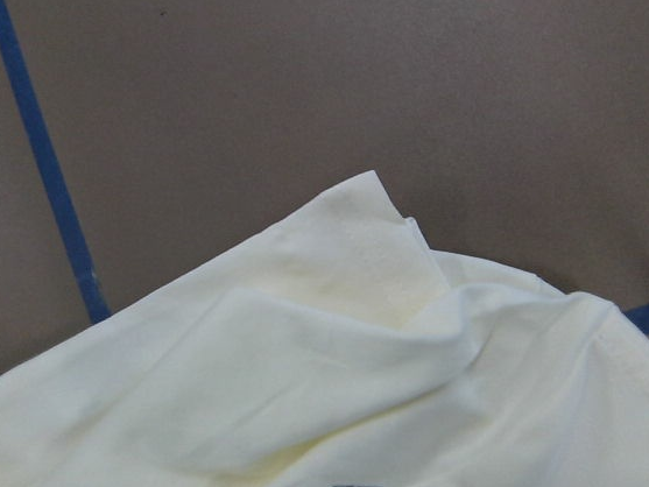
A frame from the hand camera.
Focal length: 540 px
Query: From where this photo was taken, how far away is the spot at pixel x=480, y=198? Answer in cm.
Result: 20.2 centimetres
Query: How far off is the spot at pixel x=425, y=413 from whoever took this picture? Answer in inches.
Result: 7.3 inches
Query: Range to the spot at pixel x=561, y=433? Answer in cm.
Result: 18.0 centimetres
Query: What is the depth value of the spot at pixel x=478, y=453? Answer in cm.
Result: 18.3 centimetres
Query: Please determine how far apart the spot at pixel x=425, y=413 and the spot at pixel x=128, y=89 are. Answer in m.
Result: 0.179 metres
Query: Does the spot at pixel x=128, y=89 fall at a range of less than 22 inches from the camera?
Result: yep
